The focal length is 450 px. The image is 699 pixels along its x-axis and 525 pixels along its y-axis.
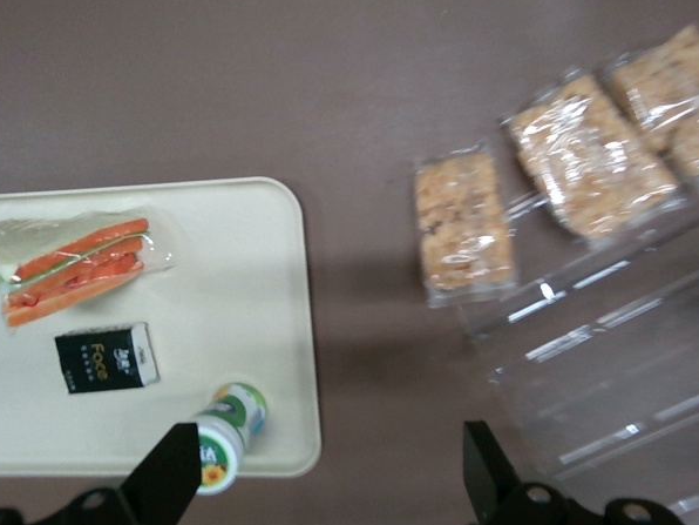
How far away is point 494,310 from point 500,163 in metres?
0.12

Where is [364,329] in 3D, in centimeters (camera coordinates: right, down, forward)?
(1.3, 5.8, 38.8)

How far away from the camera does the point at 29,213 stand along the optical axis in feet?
1.32

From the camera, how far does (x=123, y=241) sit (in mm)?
378

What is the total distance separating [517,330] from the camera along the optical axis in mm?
371

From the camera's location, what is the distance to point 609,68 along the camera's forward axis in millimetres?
327

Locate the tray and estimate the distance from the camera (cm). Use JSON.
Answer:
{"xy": [278, 294], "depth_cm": 39.0}

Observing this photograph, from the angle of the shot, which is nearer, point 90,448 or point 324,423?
point 324,423

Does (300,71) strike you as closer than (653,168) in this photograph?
No

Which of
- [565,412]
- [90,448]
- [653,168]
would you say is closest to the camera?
[653,168]

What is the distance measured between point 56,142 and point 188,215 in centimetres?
13.1

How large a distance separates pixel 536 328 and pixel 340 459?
0.21 m

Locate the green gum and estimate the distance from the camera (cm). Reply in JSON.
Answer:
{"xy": [228, 439], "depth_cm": 32.9}

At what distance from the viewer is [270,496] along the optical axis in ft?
1.39

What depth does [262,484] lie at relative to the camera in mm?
423

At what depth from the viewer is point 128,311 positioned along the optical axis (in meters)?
0.41

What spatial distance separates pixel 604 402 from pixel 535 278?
12.4 centimetres

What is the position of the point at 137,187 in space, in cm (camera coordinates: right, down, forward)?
(-17.7, -6.3, 38.5)

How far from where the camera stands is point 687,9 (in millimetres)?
321
